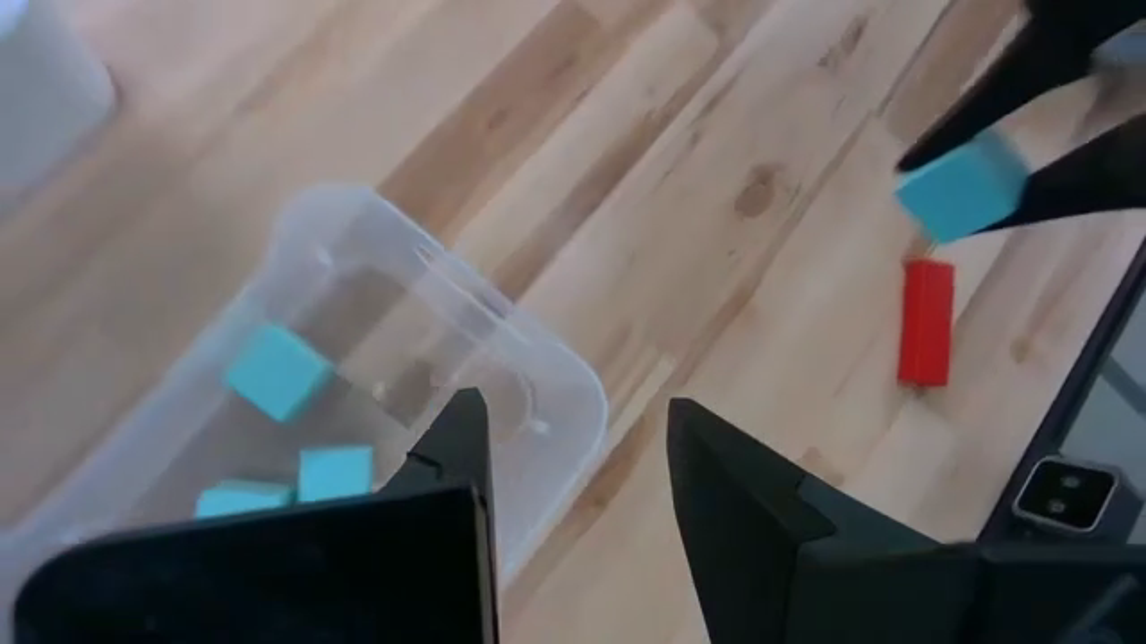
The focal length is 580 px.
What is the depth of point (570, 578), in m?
0.290
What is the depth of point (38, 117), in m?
0.216
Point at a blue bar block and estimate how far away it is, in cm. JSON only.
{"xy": [960, 194], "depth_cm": 19.8}
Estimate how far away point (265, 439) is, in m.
0.258
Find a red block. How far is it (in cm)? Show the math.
Position in the image: (928, 288)
Endpoints: (923, 386), (931, 262)
Apparent span = sqrt((931 - 923)^2 + (386 - 262)^2) = 124 px
Physical span ≈ 7.4 cm
Depth = focal length * physical span / apparent span = 580 * 7.4 / 124 = 34.6 cm
